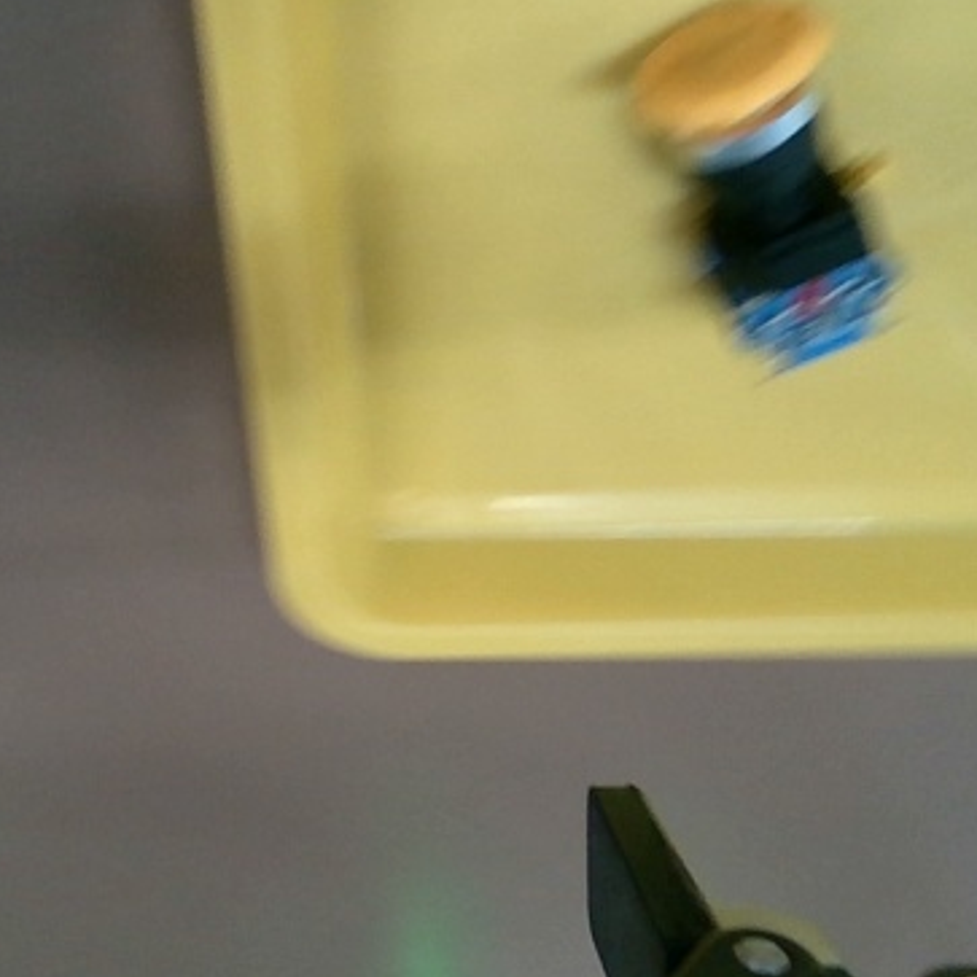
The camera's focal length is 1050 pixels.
Query: If this photo were cropped to just its left half, would most of the orange-yellow cap seen at <741, 55> survive the crop?
Result: no
Query: Dragging the orange-yellow cap seen at <741, 55> to the right in the image: away from the centre or toward the centre?
Result: away from the centre
